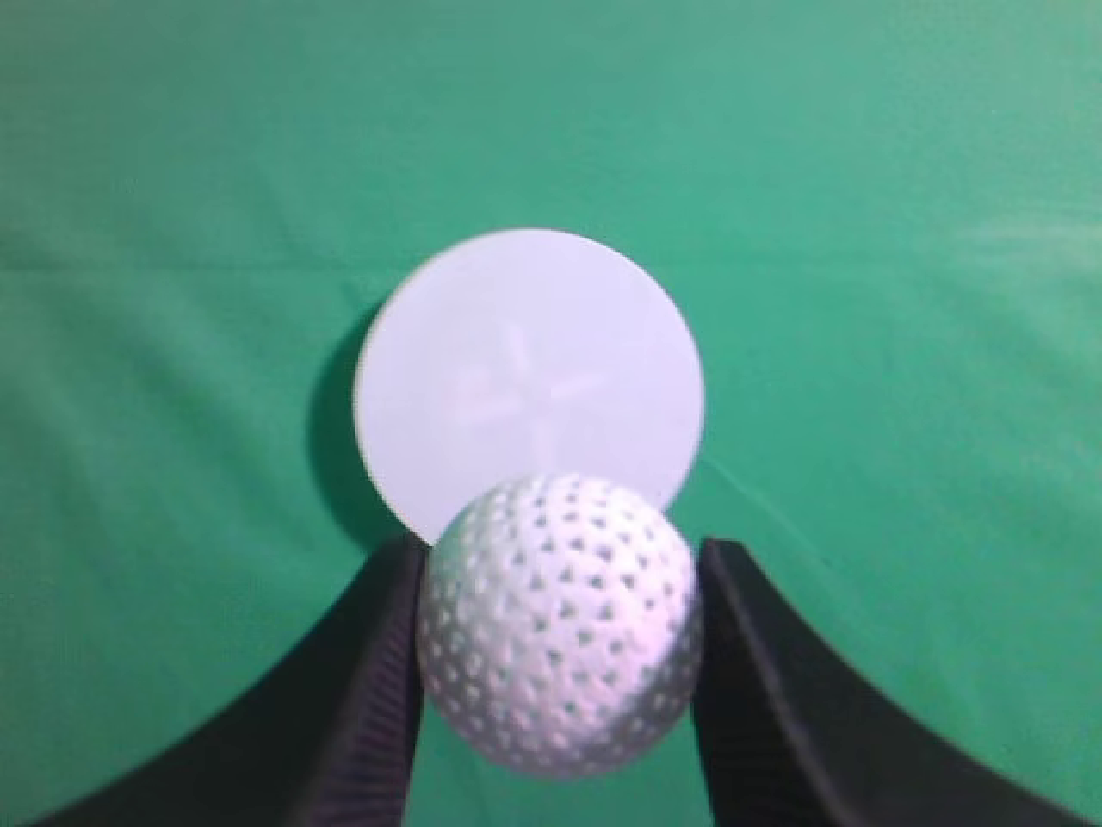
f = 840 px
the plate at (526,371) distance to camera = 29.5 cm.
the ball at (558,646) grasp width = 3.4 cm.
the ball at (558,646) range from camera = 9.8 cm.
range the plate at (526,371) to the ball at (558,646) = 20.0 cm.
